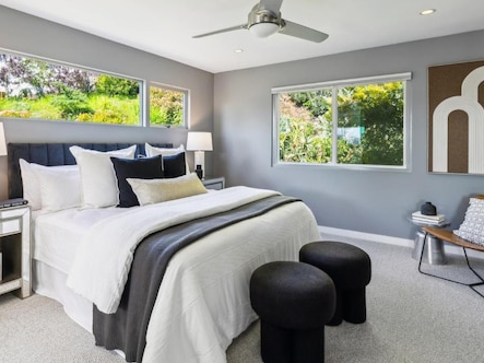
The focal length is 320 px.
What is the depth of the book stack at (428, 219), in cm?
353.7
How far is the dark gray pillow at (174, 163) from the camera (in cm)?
356.6
